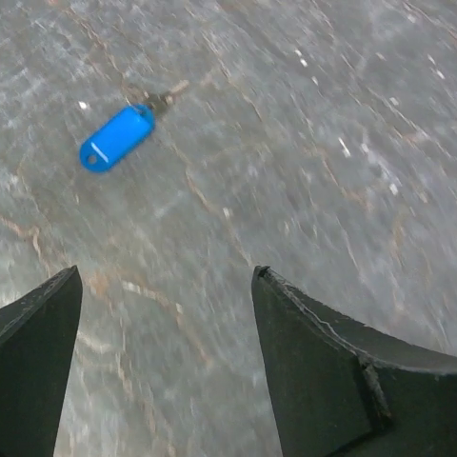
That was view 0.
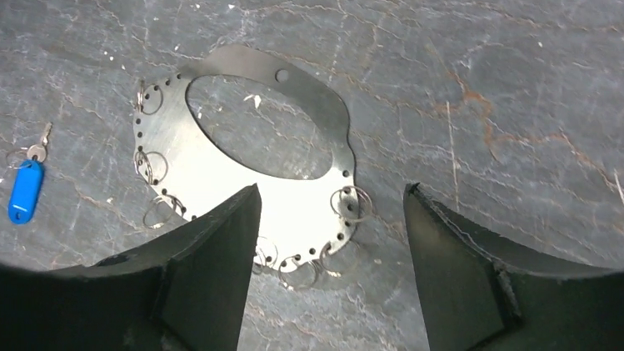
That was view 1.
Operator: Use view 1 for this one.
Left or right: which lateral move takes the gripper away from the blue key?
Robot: right
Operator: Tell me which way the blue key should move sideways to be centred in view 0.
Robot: right
